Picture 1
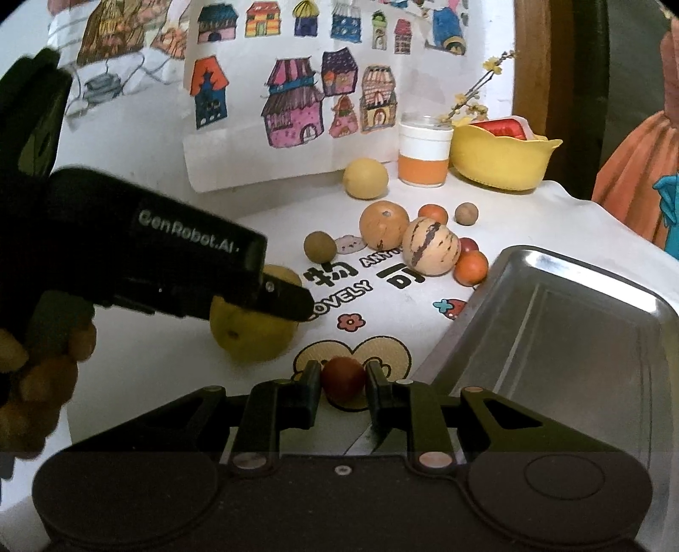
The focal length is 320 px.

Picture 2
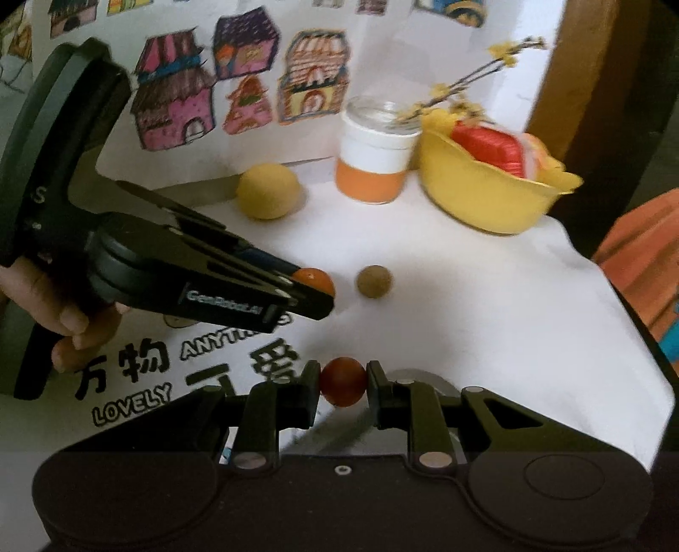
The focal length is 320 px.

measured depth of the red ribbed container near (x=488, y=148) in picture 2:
30 centimeters
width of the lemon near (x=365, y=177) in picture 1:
6 centimeters
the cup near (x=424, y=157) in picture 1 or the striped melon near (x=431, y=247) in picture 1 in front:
The striped melon
